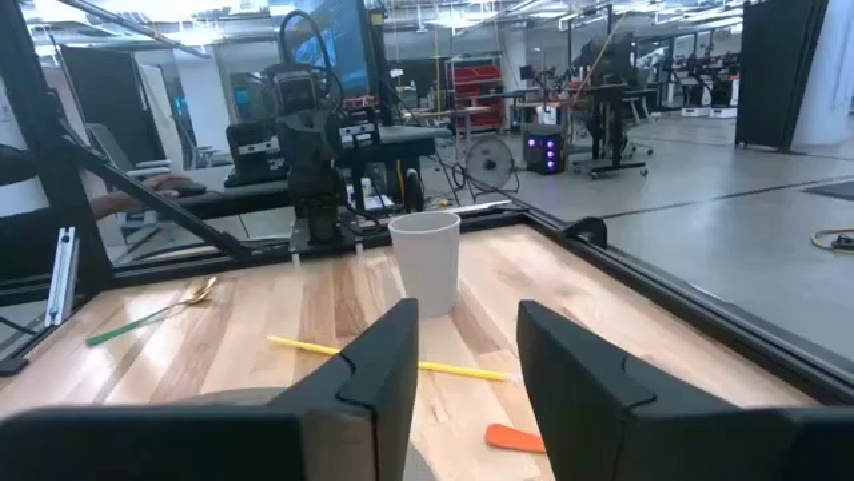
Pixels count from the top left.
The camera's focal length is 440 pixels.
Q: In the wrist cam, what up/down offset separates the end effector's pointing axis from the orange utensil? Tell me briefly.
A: Offset is 7.5 inches down.
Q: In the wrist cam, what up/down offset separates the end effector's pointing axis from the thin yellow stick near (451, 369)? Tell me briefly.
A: Offset is 7.7 inches down.
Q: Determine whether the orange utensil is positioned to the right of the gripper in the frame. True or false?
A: true
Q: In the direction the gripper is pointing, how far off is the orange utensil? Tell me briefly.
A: Something like 6.0 inches.
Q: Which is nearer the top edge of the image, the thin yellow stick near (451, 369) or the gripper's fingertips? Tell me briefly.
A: The gripper's fingertips are nearer the top of the image than the thin yellow stick near (451, 369).
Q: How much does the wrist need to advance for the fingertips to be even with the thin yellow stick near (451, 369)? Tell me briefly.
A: 9.4 inches in the pointing direction.
